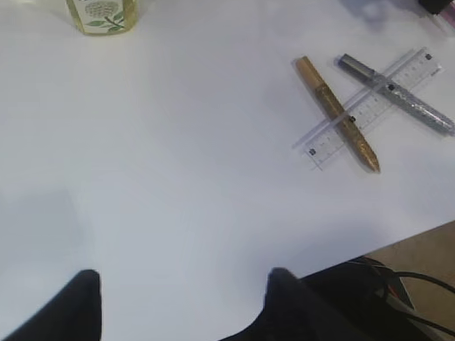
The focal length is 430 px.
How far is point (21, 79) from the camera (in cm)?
40.5
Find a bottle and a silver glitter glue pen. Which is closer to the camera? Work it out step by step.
Bottle: pixel (102, 12), depth ≈ 37.1 cm
Silver glitter glue pen: pixel (388, 88), depth ≈ 41.1 cm
Comparison: 37.1 < 41.1
Closer to the camera: bottle
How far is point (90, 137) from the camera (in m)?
0.399
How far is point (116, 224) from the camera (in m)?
0.387
